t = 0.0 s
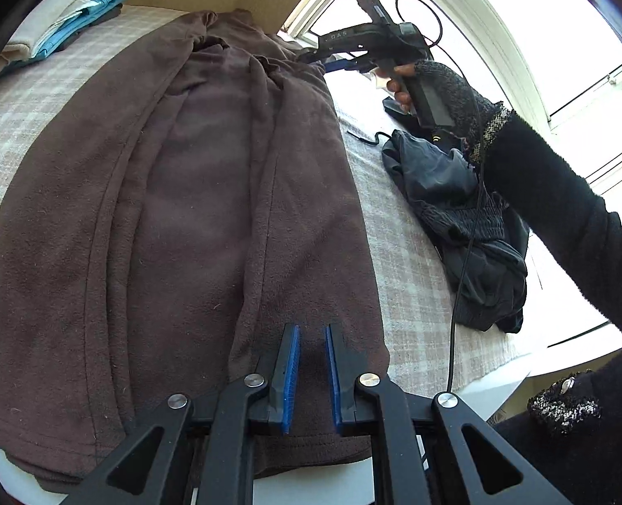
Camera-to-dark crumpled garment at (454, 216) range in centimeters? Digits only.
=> 28.1
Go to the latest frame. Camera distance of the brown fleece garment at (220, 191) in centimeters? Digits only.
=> 15.3
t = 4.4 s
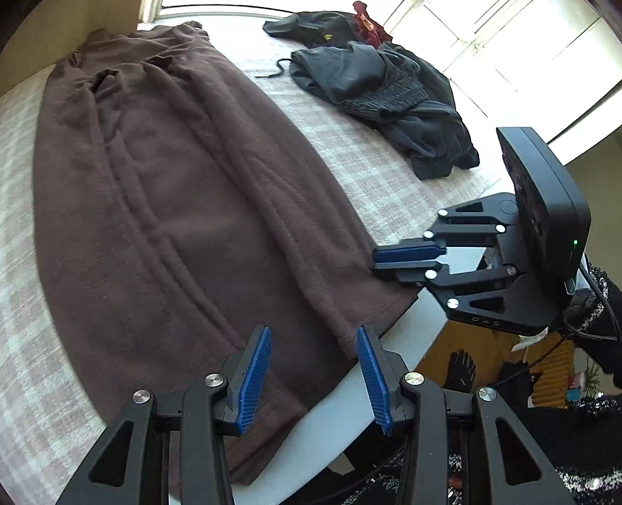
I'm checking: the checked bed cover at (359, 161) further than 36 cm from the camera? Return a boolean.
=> false
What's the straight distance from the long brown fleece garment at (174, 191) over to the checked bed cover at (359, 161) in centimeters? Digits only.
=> 21.0
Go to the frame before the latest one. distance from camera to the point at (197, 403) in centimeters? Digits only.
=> 6.9
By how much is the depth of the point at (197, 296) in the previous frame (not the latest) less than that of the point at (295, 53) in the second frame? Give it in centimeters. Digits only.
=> 21.6
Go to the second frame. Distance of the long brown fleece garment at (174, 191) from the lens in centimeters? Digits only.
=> 17.7
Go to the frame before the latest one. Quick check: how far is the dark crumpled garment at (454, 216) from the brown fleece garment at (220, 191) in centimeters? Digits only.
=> 27.1
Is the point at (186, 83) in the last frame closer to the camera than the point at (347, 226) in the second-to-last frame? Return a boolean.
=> false
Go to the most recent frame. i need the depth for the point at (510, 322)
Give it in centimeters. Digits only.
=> 11.4
